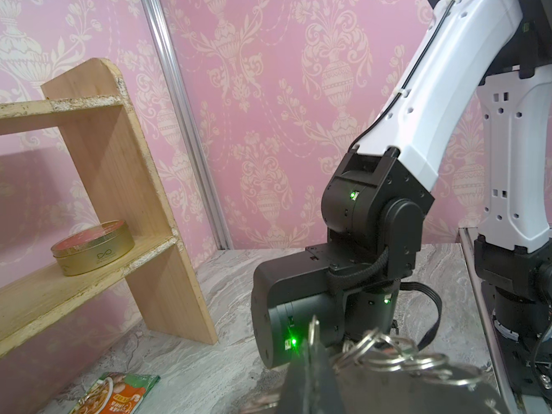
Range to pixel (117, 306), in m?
Estimated at 0.697 meters.
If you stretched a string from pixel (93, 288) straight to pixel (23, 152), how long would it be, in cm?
34.6 centimeters or so.
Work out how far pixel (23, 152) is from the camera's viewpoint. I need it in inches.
Close to 22.6 inches.
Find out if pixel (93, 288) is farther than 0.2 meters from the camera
yep
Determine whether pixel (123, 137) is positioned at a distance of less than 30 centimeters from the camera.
nope
